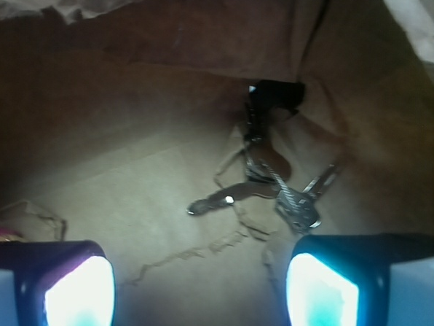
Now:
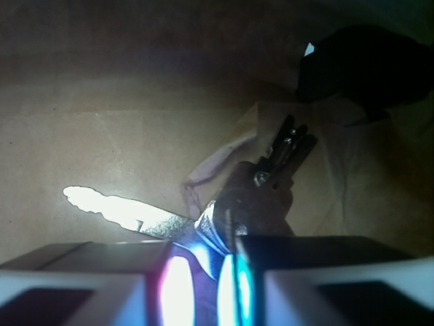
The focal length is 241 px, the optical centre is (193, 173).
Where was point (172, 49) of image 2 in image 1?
[182, 110]
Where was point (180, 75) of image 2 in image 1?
[190, 121]
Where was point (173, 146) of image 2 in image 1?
[200, 159]
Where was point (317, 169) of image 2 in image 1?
[278, 147]
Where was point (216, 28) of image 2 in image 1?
[202, 92]
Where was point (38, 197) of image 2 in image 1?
[142, 206]
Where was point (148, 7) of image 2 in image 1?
[168, 93]
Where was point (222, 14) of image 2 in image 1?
[203, 85]
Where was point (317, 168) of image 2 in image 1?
[278, 146]
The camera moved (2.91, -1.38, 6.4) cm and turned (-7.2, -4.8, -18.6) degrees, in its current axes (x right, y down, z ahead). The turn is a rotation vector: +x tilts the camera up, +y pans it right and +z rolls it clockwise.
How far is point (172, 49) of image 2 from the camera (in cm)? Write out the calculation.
In image 1: (182, 110)
Lens distortion: small
Without the rotation = (182, 110) rotated by (7.2, 4.8, 18.6) degrees = (228, 80)
Disparity in x = 228 − 172 = 56 px
Pixels from centre = 228 − 193 = 35 px
Depth = (focal length × move right − pixels from centre × move ahead) / disparity = (241 × 2.91 − 35 × 6.4) / 56 = (701.31 − 224) / 56 = 477.31 / 56 = 8.5 cm
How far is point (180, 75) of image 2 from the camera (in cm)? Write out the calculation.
In image 1: (190, 121)
Lens distortion: small
Without the rotation = (190, 121) rotated by (7.2, 4.8, 18.6) degrees = (233, 94)
Disparity in x = 233 − 180 = 53 px
Pixels from centre = 233 − 193 = 40 px
Depth = (focal length × move right − pixels from centre × move ahead) / disparity = (241 × 2.91 − 40 × 6.4) / 53 = (701.31 − 256) / 53 = 445.31 / 53 = 8.4 cm
